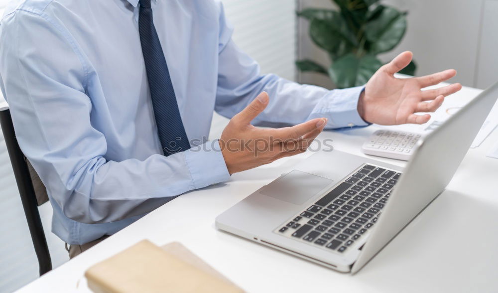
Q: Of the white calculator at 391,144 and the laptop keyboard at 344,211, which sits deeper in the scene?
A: That would be the white calculator.
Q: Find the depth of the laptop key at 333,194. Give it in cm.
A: Approximately 129.3 centimetres.
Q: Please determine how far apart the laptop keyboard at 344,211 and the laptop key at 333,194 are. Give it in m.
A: Around 0.059 metres.
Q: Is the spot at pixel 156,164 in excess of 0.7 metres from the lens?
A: Yes
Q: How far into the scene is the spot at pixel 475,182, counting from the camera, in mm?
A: Estimated at 1355 millimetres.
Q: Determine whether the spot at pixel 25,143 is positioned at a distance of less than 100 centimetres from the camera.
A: No
